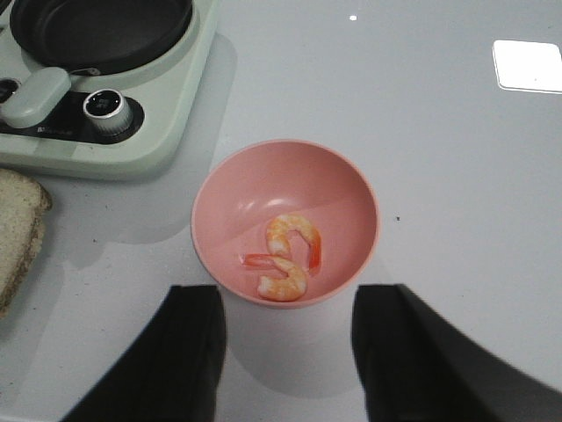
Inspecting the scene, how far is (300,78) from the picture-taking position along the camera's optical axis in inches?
18.04

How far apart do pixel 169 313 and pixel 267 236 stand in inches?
9.92

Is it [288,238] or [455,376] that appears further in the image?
[288,238]

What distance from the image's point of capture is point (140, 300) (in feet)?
1.11

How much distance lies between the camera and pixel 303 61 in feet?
1.54

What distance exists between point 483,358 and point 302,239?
0.893 ft

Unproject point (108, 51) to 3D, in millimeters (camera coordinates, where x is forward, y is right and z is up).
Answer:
(394, -154, 135)

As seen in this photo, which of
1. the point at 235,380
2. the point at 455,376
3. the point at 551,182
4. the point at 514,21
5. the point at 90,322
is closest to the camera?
the point at 455,376

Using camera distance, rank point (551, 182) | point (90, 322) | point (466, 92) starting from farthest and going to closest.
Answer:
1. point (466, 92)
2. point (551, 182)
3. point (90, 322)

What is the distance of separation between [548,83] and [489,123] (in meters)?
0.09

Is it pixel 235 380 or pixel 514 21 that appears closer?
pixel 235 380

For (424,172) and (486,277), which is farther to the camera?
(424,172)

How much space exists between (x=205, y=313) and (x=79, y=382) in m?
0.27

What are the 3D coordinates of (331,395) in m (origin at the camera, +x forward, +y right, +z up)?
(0.302, 0.037, -0.135)

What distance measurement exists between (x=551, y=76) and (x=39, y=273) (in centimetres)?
52.0

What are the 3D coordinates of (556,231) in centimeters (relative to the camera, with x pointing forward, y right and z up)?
(36.1, 23.0, -2.5)

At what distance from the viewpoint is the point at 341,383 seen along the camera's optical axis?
0.31 metres

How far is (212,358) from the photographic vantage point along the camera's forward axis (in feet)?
0.32

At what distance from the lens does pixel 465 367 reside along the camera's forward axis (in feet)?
0.25

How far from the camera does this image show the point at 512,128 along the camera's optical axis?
0.42 m

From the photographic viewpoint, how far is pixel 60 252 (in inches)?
14.24

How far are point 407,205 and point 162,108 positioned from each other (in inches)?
8.83

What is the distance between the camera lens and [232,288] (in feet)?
0.92
